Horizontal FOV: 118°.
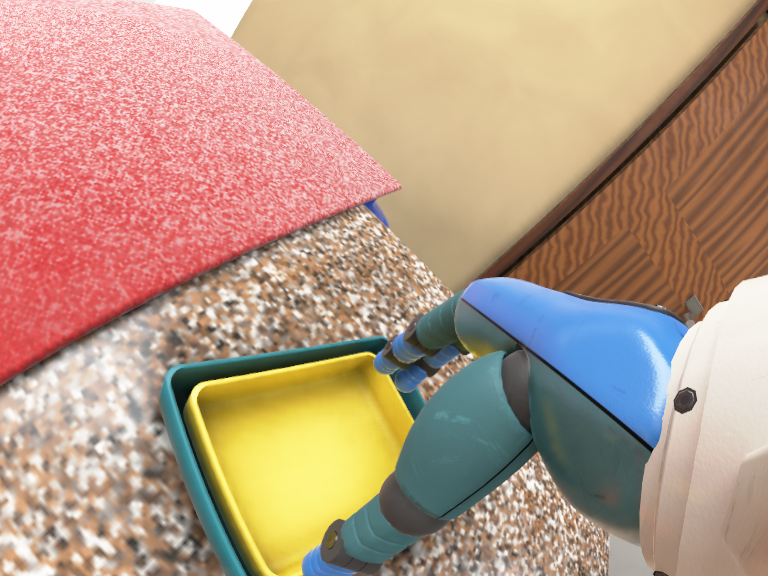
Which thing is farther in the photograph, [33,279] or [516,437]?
[33,279]

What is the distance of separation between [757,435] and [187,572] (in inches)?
7.68

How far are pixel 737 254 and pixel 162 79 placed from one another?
1.61 meters

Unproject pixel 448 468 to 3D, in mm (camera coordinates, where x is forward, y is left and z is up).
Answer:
(80, -15, -43)

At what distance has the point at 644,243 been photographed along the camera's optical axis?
1052 millimetres

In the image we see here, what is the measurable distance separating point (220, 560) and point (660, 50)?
155.3 cm

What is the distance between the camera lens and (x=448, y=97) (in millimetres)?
1224

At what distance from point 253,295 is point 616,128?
1.30 metres

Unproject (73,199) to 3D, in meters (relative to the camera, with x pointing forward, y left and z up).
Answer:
(0.182, 0.205, 0.058)

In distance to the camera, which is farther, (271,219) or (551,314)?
(271,219)

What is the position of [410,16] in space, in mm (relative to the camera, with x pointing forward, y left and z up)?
(1143, -99, 1016)

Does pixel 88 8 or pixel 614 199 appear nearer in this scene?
pixel 88 8

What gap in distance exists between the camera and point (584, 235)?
113.6 cm

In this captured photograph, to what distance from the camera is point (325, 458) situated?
0.650ft

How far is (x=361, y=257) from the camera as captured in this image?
0.37 metres

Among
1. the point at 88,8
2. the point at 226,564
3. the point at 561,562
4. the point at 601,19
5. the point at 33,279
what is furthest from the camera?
the point at 601,19

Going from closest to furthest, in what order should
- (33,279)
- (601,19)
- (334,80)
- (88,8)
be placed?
(33,279)
(88,8)
(601,19)
(334,80)

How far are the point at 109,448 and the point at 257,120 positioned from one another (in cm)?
38.6

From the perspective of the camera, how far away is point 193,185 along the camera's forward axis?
0.874 ft

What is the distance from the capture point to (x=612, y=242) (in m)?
1.10

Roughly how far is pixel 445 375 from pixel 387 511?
24.7cm

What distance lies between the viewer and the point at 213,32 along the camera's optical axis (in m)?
0.52

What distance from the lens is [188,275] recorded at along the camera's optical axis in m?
0.22
